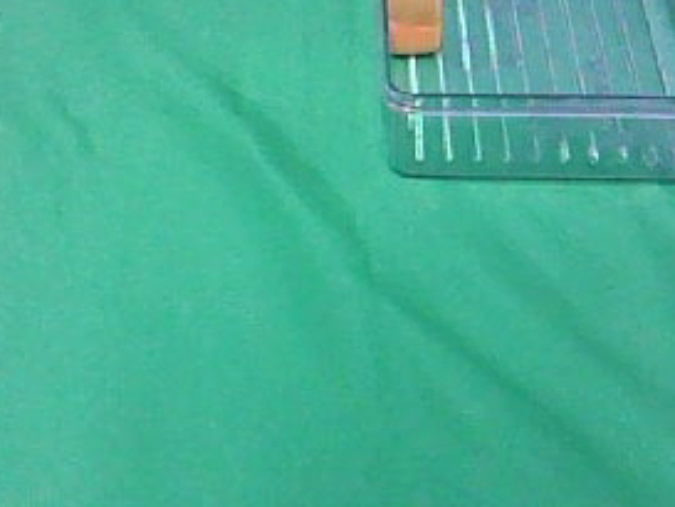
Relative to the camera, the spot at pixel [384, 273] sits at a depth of 43.2 cm.
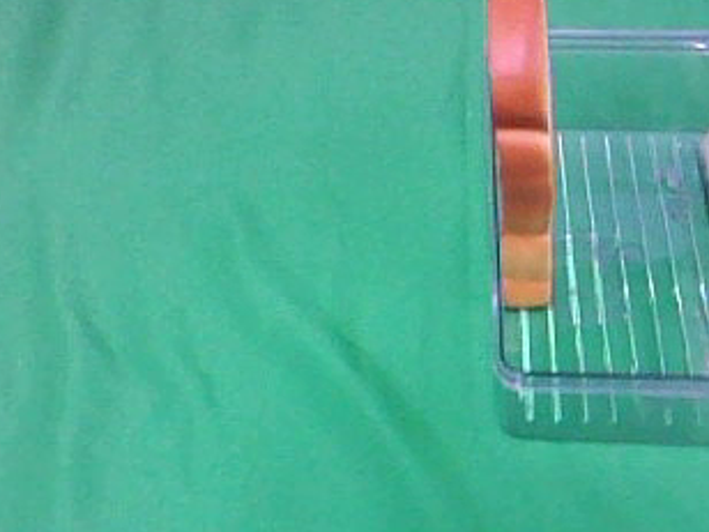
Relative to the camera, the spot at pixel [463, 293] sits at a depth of 48.8 cm.
